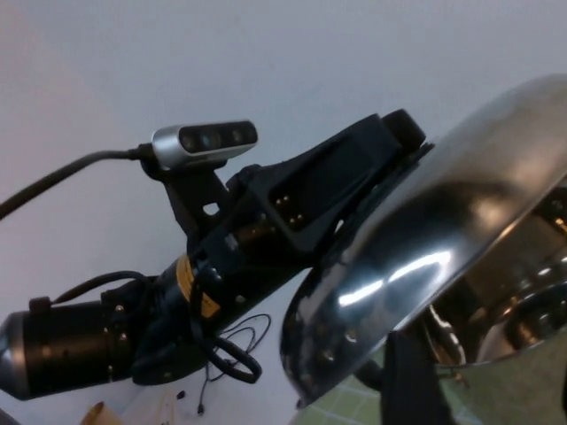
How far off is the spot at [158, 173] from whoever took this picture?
Roughly 0.325 m from the viewpoint.
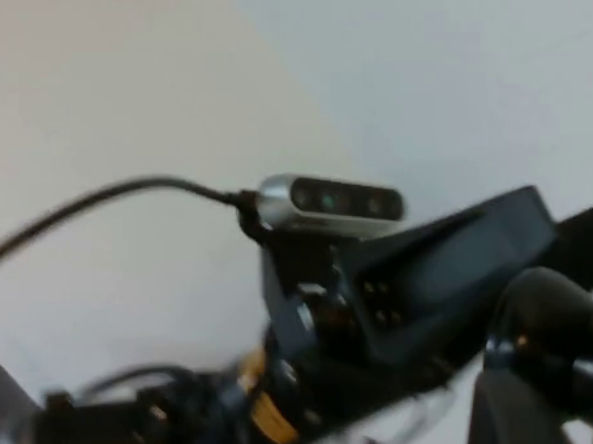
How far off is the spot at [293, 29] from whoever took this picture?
Roughly 0.989 m from the viewpoint.
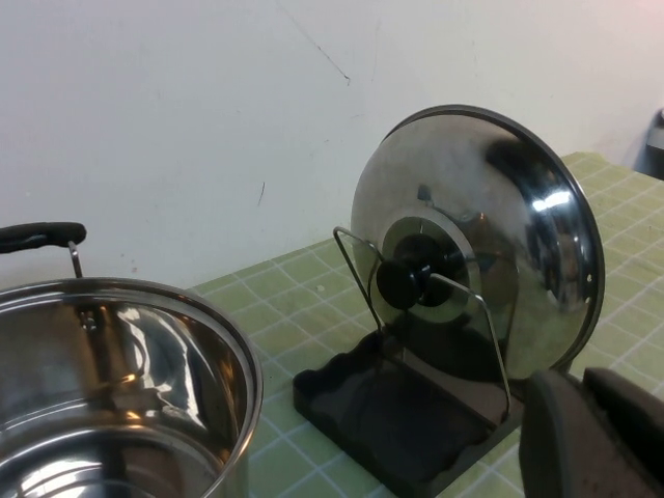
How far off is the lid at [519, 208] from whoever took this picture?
Roughly 0.396 m from the viewpoint.
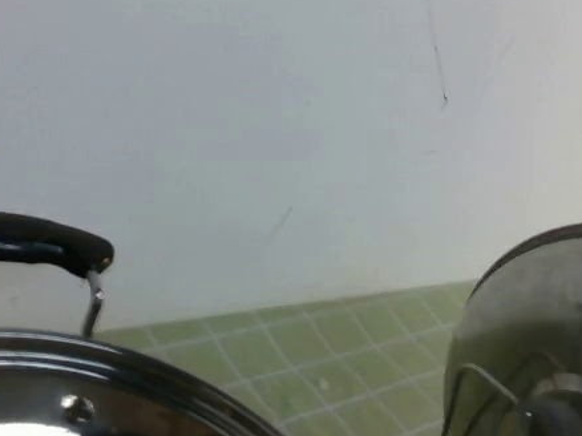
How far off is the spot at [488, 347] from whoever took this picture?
Roughly 0.427 m from the viewpoint.
